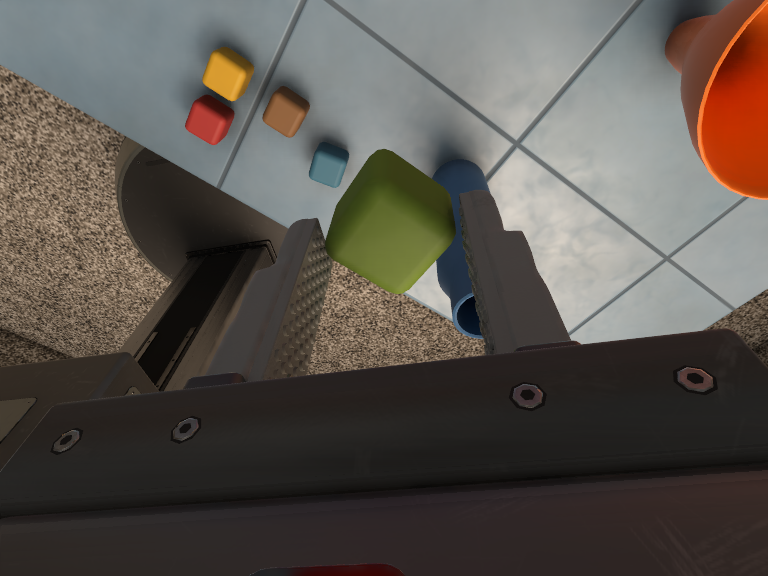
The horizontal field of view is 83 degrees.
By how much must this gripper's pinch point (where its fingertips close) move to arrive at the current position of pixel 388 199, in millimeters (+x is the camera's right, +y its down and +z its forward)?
(-1, -6, -25)

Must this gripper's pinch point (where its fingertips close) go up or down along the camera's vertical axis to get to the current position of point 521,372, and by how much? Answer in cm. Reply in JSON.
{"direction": "down", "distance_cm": 3.2}

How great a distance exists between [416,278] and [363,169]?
40 mm

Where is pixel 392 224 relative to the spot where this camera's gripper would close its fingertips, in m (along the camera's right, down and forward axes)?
(0.000, 0.001, -0.020)

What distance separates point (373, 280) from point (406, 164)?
0.04 m

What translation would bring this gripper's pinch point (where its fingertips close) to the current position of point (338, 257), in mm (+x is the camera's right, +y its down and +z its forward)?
(-17, 10, -12)

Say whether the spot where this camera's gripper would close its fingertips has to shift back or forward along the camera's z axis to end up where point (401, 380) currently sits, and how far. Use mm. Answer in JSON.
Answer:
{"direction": "back", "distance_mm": 86}

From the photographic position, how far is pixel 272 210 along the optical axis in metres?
0.51

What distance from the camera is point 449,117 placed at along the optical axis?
434 mm

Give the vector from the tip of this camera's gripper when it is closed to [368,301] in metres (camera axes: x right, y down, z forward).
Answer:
(-0.056, 0.067, 1.347)

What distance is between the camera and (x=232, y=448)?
6.1 centimetres

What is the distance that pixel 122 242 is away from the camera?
1.41 m

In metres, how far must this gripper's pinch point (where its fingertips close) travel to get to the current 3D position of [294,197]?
0.37

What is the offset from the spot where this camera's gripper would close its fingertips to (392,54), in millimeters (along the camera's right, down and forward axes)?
(5, -197, 252)

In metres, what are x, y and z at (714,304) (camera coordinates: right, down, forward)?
(0.420, 0.021, 0.552)

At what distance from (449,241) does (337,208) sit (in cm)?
4.2

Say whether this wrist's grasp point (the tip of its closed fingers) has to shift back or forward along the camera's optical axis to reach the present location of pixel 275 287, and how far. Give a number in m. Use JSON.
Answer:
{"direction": "back", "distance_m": 0.035}

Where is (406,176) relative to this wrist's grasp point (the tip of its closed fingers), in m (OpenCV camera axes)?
(0.004, -0.015, -0.014)

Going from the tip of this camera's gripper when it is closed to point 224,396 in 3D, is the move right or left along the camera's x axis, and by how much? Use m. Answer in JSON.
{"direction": "left", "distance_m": 0.028}

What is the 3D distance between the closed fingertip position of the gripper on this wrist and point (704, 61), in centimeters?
24.8
